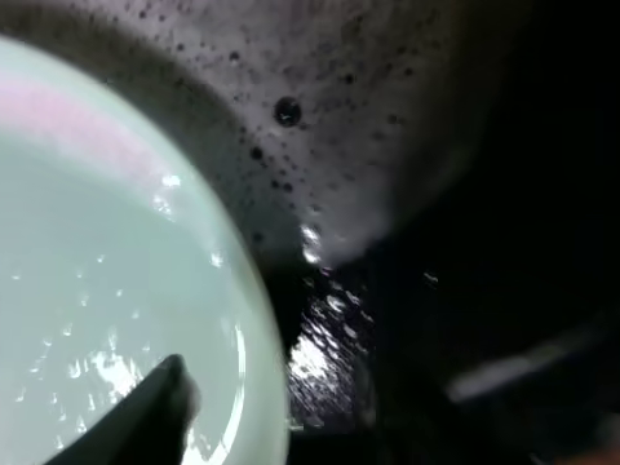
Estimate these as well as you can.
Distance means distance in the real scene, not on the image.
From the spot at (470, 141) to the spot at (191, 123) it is 7.2 cm.
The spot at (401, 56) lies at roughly 10.3 cm from the camera.
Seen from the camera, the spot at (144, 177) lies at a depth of 10.3 cm.
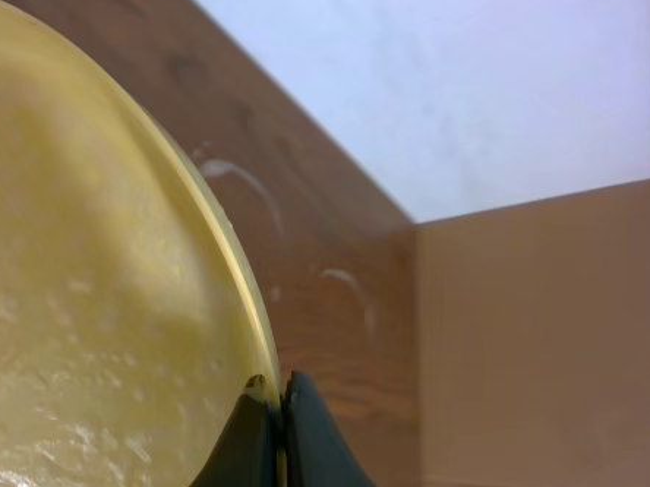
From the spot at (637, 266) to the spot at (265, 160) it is 51.2 cm.
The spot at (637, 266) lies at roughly 67.4 cm from the camera.
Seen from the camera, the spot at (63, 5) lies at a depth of 32.7 cm.
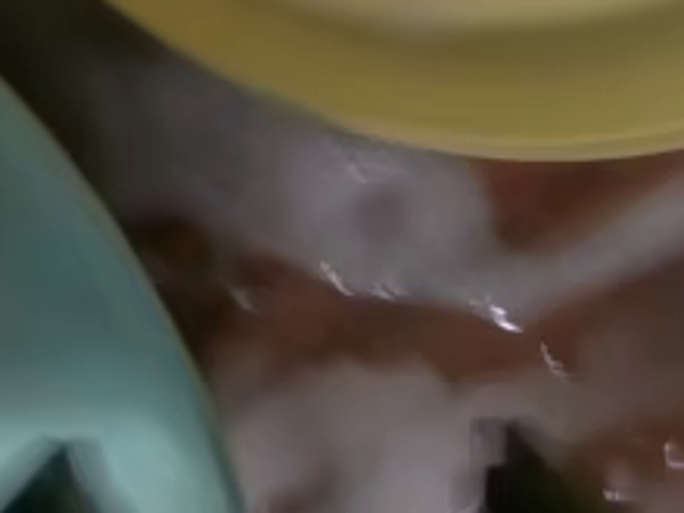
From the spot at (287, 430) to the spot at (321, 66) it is 5.8 cm.
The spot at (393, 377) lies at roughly 15.9 cm from the camera.
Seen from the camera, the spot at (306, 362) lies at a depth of 15.6 cm.
